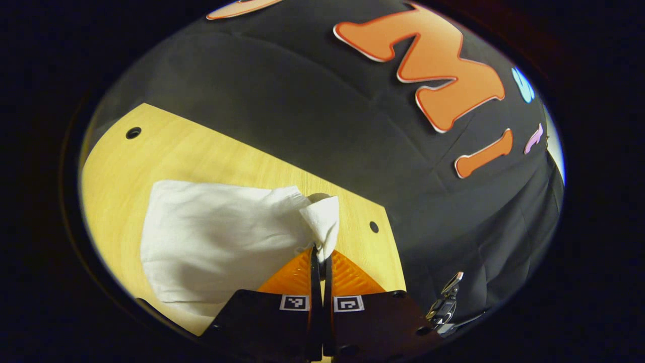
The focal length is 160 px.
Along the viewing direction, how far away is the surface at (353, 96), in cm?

27.6 centimeters.

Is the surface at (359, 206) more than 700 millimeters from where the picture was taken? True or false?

False.

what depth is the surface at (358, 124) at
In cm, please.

33.2 centimeters.

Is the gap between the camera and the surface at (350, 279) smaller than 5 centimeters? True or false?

False.

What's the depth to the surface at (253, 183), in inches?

14.0 inches.

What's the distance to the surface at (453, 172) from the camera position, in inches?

15.8 inches.

